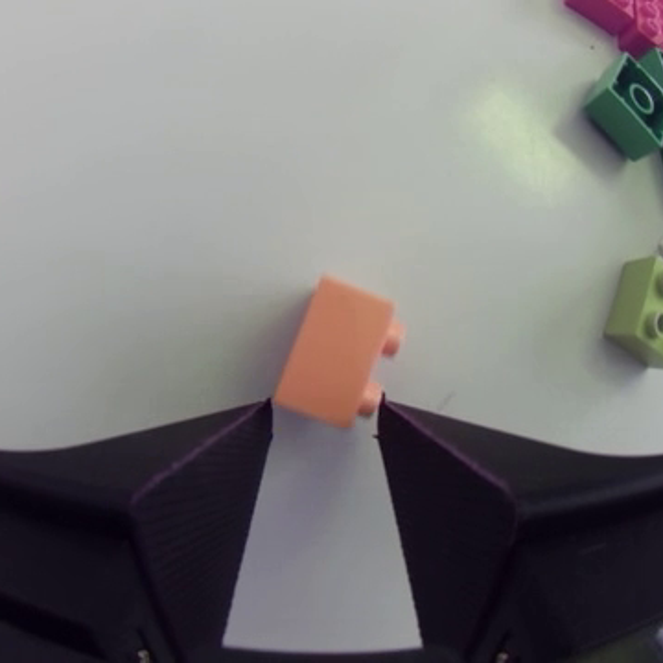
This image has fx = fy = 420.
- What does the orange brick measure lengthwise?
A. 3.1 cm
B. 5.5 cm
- A
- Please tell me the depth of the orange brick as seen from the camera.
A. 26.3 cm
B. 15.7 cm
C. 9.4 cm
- C
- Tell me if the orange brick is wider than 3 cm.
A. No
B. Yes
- A
